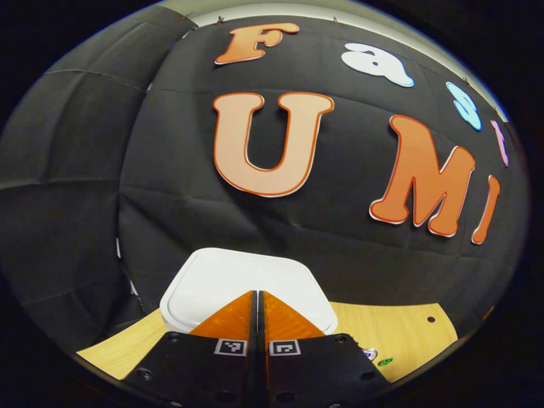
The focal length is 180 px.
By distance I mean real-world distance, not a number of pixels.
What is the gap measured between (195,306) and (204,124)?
22.56 inches

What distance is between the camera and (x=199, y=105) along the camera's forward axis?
19.58 inches

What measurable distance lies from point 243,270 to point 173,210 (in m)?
0.421

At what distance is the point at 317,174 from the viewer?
1.510ft

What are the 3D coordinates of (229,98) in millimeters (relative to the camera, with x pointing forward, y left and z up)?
(473, 125, 379)

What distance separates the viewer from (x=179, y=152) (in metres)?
0.519

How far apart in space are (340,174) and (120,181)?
73.2 centimetres

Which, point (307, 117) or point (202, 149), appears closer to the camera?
point (307, 117)

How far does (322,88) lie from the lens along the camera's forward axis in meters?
0.406

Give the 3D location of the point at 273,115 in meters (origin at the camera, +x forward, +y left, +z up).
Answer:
(0.461, -0.011, 0.286)

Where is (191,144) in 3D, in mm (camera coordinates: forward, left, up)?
(523, 260, 223)

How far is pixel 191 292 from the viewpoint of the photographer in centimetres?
18.1

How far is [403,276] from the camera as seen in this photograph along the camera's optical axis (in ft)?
1.502

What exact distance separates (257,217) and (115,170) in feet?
1.793

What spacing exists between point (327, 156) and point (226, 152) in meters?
0.295

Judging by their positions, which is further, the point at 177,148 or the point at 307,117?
the point at 177,148

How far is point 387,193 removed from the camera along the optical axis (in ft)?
1.375

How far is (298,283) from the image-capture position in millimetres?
257

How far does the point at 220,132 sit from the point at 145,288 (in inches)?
31.28

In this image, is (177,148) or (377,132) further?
(177,148)

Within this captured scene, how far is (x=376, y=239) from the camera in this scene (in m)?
0.457
